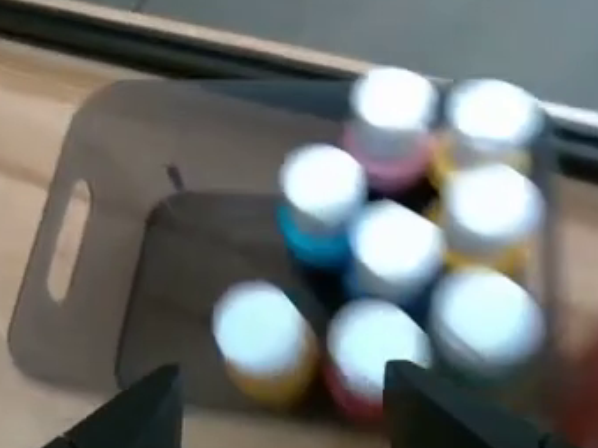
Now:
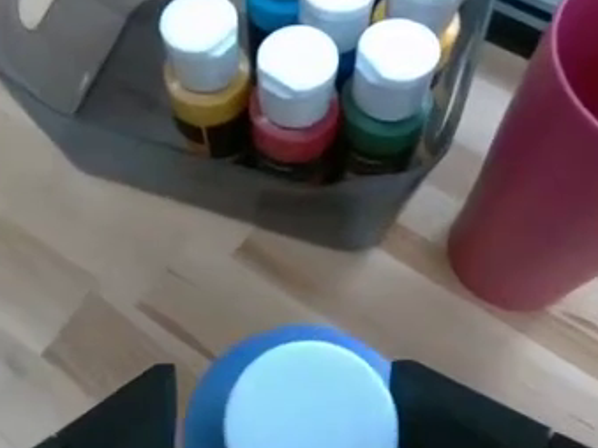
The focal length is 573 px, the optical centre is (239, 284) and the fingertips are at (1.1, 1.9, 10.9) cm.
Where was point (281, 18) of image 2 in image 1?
[333, 258]
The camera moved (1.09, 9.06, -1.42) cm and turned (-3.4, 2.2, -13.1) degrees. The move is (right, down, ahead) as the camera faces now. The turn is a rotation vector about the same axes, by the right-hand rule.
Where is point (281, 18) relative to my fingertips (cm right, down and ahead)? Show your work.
In image 1: (333, 258)
Lens distortion: small
Corrected for the turn = (333, 258) rotated by (3.4, -2.2, 13.1) degrees = (318, 244)
Shift in y = 244 - 18 = 226 px
Pixels from centre = 244 - 284 = -40 px
Depth = (focal length * move down - pixels from centre * move ahead) / shift = (573 * 9.06 - (-40) * (-1.42)) / 226 = (5191.38 - 56.8) / 226 = 5134.58 / 226 = 22.7 cm
Right of the camera = (x - centre x) * depth / focal length = (281 - 239) * 22.7 / 573 = 1.7 cm
Down from the camera = (y - centre y) * depth / focal length = (18 - 284) * 22.7 / 573 = -10.5 cm
From the fingertips = (right, down, depth) - fingertips = (1.7, -10.5, 22.7) - (1.1, 1.9, 10.9) = (0.6, -12.4, 11.8) cm
Between the fingers? no
